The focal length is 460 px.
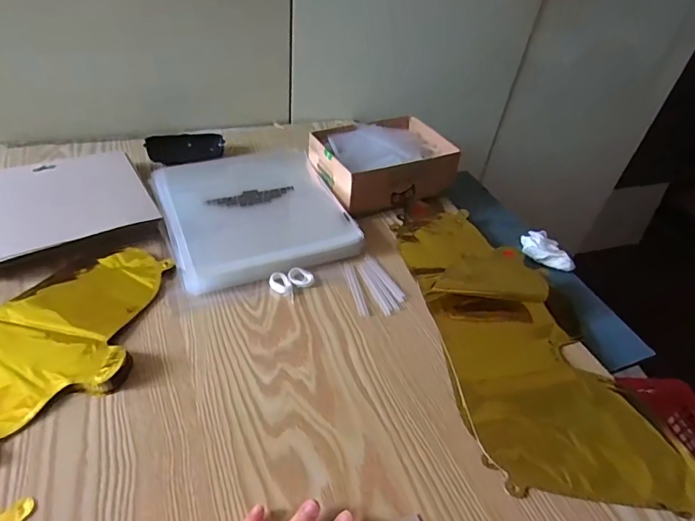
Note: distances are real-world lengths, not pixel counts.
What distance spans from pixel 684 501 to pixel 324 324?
0.352 meters

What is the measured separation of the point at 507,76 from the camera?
0.916 meters

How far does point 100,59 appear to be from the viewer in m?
0.691

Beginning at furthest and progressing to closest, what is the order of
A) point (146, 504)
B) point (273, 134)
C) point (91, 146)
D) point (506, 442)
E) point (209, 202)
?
point (273, 134) > point (91, 146) > point (209, 202) > point (506, 442) > point (146, 504)

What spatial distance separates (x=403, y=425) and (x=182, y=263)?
292 millimetres

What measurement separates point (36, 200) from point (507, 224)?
62.7cm

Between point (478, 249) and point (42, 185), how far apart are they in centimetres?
56.9

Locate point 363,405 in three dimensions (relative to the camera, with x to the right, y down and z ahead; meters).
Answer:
(0.015, 0.135, 0.423)

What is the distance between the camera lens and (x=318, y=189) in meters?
0.633

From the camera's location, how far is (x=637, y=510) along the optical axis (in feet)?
1.221

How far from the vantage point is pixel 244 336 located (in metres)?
0.467

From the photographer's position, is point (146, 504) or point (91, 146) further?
point (91, 146)

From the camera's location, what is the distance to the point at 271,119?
2.650 ft

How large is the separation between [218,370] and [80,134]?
1.680 ft

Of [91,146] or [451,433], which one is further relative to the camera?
[91,146]

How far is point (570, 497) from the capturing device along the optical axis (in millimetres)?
382

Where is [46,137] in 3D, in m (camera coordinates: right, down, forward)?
(-0.463, -0.189, 0.700)

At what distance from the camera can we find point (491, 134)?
1002 millimetres

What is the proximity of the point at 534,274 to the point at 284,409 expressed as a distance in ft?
1.086

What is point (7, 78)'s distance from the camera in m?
0.650

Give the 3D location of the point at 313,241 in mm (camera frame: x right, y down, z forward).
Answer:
(-41, -23, 557)

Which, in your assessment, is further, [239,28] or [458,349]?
[239,28]

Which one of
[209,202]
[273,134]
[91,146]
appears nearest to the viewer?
[209,202]
